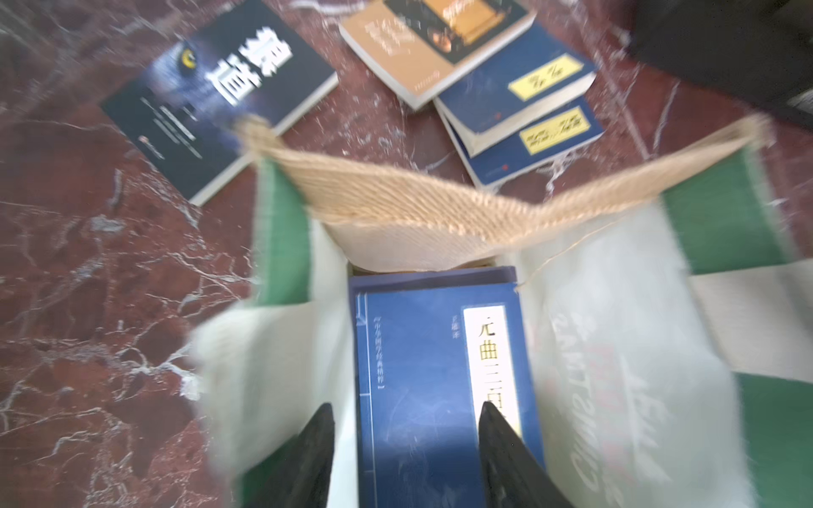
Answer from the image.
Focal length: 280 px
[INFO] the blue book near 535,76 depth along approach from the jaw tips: 335 mm
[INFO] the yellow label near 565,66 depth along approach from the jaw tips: 344 mm
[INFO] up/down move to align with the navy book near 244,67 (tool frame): 118 mm up
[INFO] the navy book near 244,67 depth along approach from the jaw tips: 315 mm
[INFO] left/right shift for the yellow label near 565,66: 196 mm to the right
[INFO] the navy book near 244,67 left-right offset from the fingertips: 184 mm to the left
